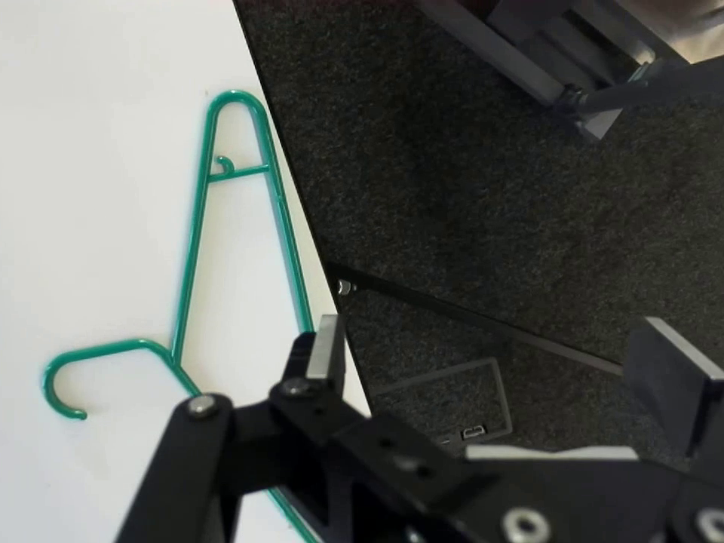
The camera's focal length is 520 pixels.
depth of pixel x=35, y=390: 45 centimetres
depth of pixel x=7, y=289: 43 centimetres
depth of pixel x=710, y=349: 127 centimetres
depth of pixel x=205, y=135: 41 centimetres
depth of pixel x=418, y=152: 115 centimetres
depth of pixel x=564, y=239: 120 centimetres
